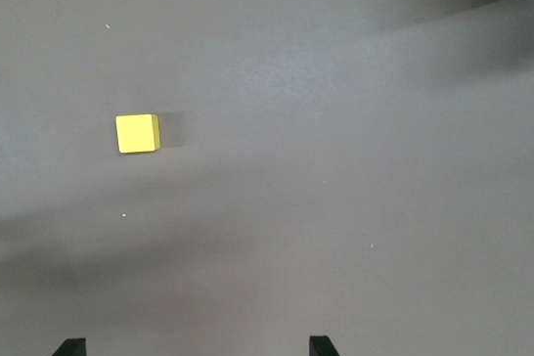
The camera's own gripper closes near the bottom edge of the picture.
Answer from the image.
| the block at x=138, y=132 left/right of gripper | left |
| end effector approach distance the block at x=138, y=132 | 365 millimeters |
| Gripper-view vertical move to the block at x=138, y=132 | up |
